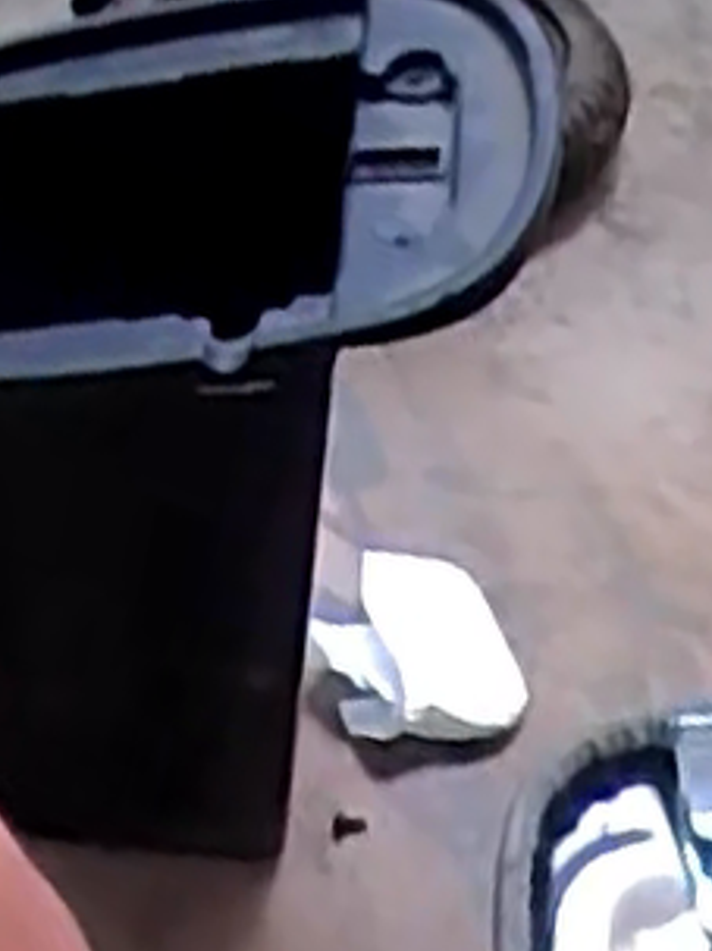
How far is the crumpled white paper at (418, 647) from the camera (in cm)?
95.9
